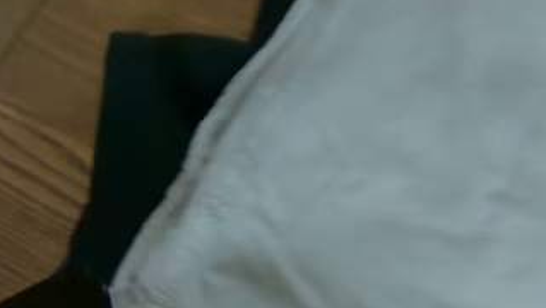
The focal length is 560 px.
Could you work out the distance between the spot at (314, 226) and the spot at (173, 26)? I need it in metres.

0.148m.

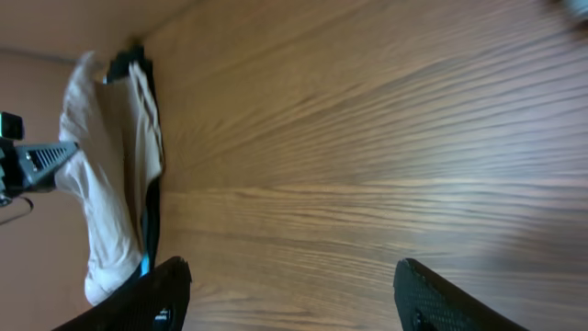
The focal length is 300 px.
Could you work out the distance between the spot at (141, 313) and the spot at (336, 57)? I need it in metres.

0.371m.

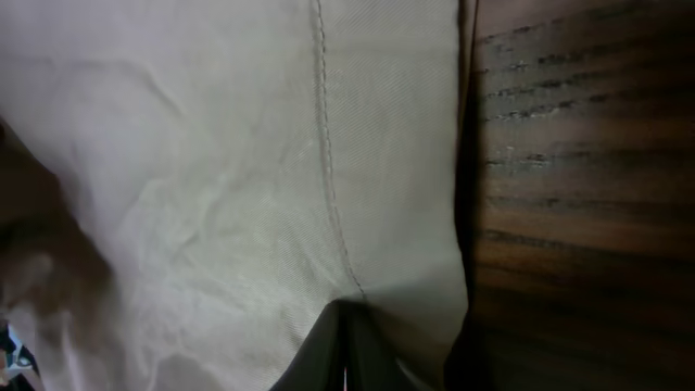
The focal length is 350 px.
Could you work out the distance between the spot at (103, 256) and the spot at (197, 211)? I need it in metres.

0.114m.

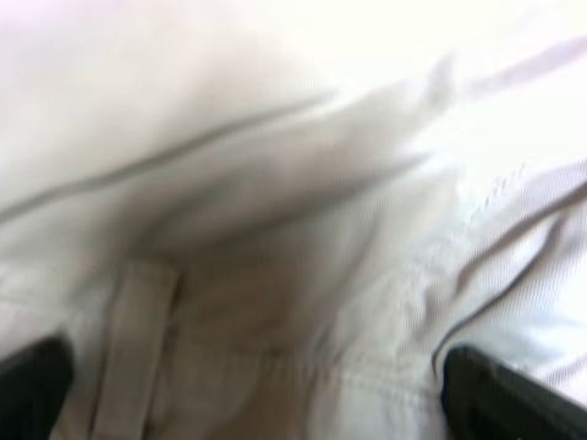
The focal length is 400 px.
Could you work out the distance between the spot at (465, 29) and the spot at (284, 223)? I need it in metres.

0.070m.

